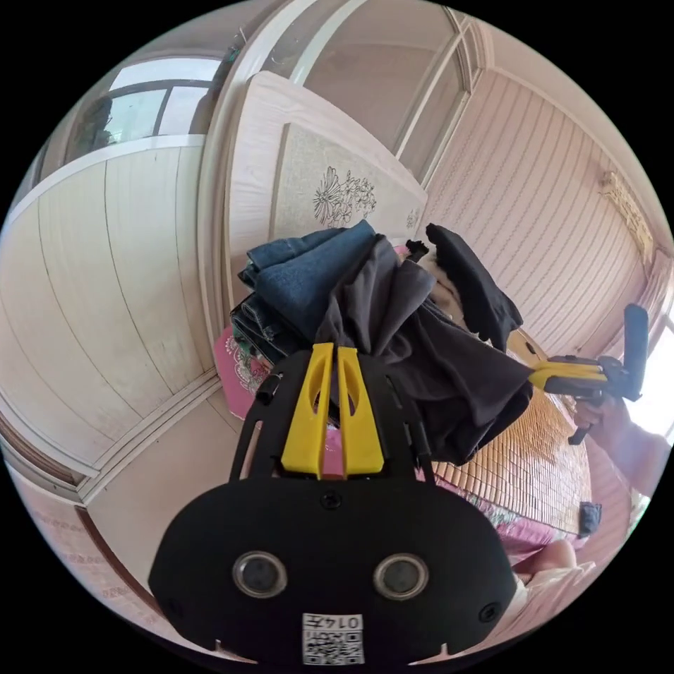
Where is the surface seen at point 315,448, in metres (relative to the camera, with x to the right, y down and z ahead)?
(-0.008, 0.040, 0.064)

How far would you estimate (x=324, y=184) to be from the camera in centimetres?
37.7

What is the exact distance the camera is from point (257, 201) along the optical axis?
0.29 m

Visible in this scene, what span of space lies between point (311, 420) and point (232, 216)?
1.141 feet

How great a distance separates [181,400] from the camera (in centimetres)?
50.0

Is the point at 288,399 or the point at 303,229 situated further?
the point at 303,229

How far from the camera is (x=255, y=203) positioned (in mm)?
290

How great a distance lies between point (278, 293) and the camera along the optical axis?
0.16m

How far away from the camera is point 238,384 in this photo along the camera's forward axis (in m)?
0.38

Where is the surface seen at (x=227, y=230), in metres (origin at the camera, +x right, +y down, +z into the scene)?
(-0.190, -0.186, 0.288)

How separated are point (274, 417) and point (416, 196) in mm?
1406

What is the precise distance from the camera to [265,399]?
3.22 inches

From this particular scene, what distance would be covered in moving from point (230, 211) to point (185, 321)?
11.05 inches

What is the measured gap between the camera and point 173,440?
44.2 centimetres

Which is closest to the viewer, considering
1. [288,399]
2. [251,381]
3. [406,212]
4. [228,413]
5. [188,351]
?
[288,399]

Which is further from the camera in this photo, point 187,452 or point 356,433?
point 187,452

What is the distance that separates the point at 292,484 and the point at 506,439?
0.92m

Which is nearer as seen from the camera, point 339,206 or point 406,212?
point 339,206

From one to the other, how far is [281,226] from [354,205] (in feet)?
0.93

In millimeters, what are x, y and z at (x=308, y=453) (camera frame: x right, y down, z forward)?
(-10, 41, 62)

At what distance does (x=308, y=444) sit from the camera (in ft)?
0.21

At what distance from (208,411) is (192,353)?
0.22 m

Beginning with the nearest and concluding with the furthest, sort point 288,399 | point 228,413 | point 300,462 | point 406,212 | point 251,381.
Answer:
point 300,462 → point 288,399 → point 251,381 → point 228,413 → point 406,212
